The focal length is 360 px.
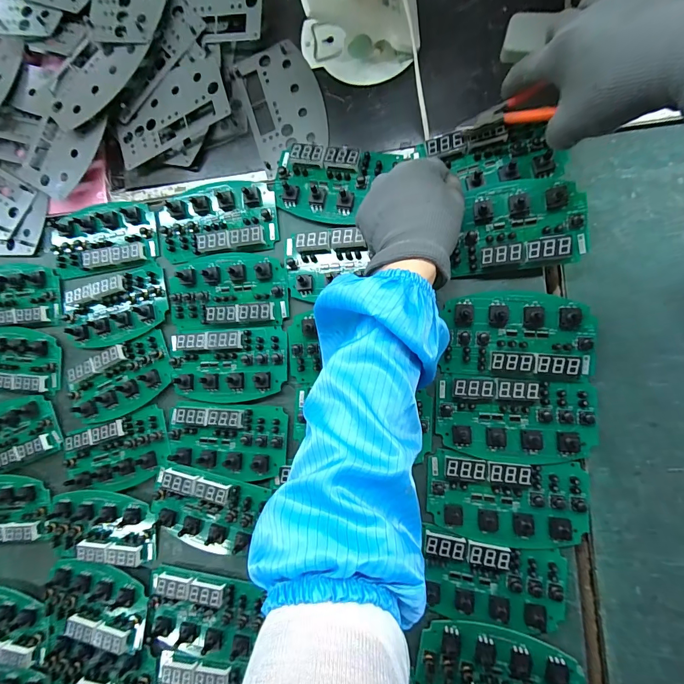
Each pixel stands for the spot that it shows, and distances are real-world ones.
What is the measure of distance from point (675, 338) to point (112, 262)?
2.052ft

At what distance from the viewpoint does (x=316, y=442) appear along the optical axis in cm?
22.2

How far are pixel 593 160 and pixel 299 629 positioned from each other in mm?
465

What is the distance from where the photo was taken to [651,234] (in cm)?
35.5

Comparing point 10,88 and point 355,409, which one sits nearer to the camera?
point 355,409

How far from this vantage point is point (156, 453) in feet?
1.40

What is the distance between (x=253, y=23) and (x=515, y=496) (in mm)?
590

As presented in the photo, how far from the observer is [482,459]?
1.165ft

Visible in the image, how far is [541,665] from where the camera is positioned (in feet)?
1.11

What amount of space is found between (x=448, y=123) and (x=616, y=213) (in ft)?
0.64

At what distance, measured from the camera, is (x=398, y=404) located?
0.24 meters

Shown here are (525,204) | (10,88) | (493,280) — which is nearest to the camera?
(525,204)

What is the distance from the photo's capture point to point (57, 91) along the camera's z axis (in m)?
0.44

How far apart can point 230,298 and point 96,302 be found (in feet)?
0.61

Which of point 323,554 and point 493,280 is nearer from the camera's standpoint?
point 323,554

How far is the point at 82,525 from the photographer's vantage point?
43.5 cm

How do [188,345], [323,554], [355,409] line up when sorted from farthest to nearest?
1. [188,345]
2. [355,409]
3. [323,554]

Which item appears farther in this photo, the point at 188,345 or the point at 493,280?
the point at 188,345

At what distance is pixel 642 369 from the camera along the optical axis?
0.35 meters

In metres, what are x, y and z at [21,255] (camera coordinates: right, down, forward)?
(-0.428, -0.115, 0.480)

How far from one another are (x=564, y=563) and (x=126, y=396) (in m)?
0.50

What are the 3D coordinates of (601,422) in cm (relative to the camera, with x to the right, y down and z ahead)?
(25.5, 7.9, 35.3)

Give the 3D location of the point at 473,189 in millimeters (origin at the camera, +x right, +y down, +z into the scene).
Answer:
(133, -154, 362)
